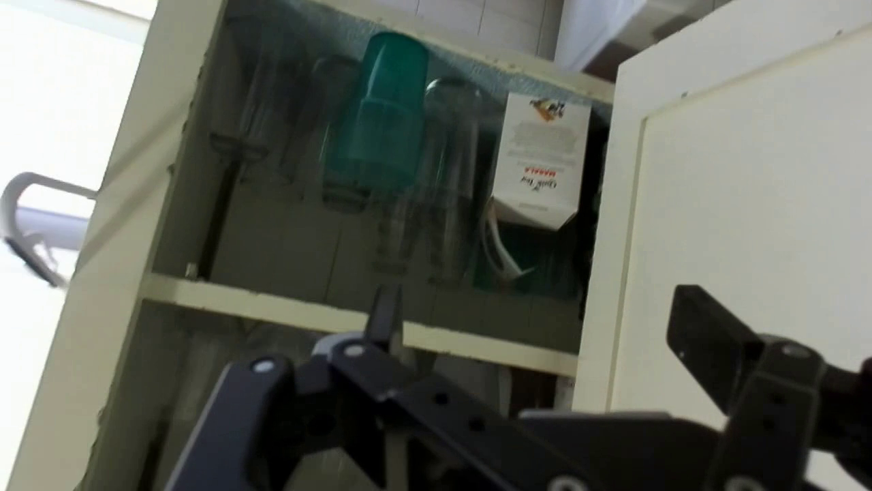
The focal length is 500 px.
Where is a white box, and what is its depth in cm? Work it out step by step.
Position in the image: (541, 159)
Opposite edges: (530, 225), (551, 100)
Apparent span = sqrt((551 - 530)^2 + (225 - 100)^2) = 127 px
True span ≈ 14.3 cm
Depth = focal length * true span / apparent span = 500 * 14.3 / 127 = 56.3 cm
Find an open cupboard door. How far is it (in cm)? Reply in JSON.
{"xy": [749, 226], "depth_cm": 34.8}
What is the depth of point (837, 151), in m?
0.304
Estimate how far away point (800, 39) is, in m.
0.344
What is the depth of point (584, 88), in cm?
54.5
